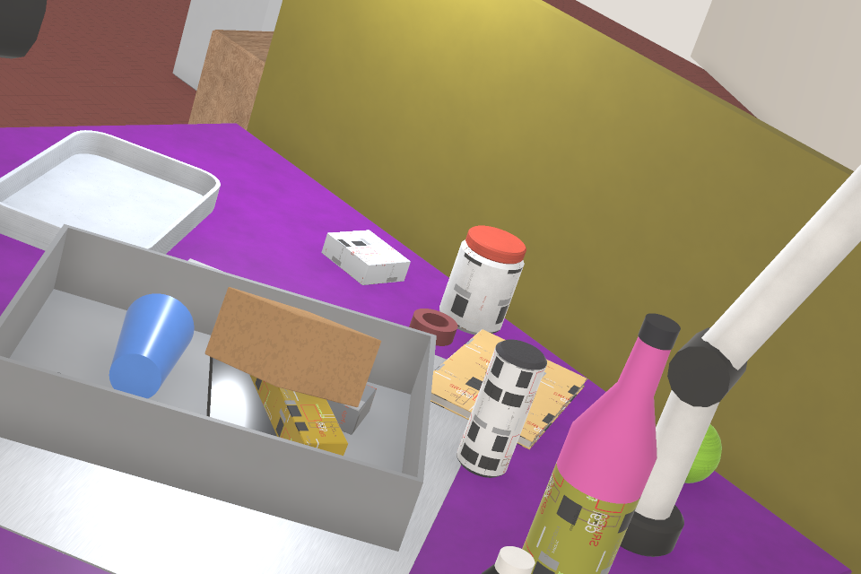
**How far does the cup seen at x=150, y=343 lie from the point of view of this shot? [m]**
1.49

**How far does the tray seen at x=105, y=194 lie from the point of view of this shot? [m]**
1.92

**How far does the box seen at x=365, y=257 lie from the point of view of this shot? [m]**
1.92

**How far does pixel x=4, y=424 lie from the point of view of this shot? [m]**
1.39

